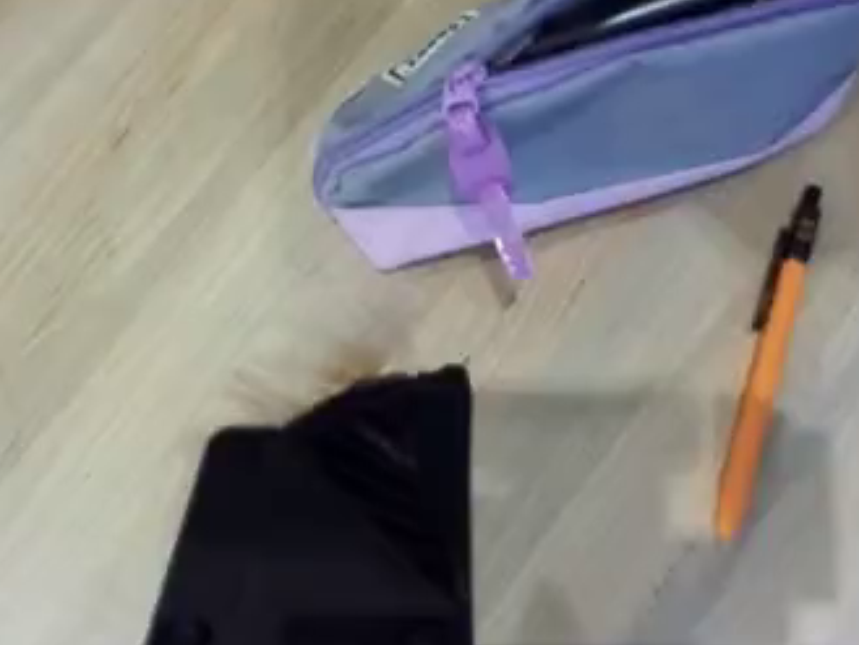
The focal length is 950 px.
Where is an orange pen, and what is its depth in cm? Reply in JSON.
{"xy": [797, 241], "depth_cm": 38.4}
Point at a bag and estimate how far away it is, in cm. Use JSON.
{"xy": [617, 87], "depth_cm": 30.7}
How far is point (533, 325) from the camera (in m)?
0.386
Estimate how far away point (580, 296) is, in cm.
38.8
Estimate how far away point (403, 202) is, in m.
0.342
